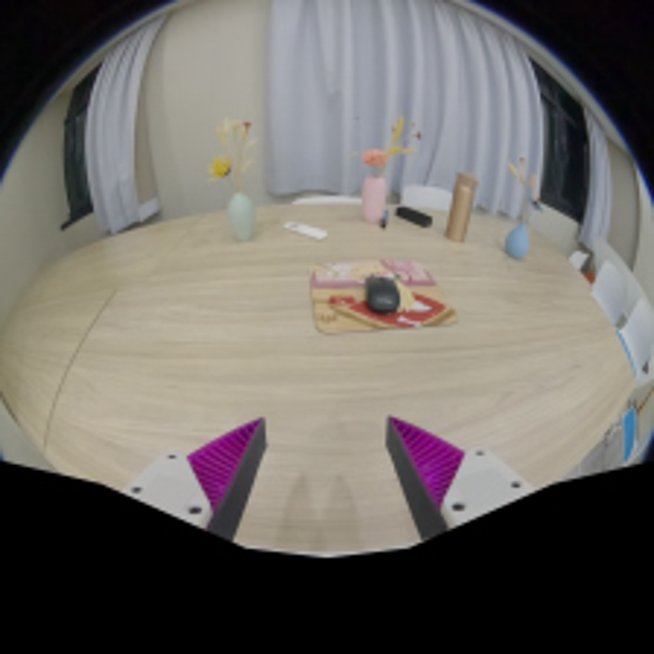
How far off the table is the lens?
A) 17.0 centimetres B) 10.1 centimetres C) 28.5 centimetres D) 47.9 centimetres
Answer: C
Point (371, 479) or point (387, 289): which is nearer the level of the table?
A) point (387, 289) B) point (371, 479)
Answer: B
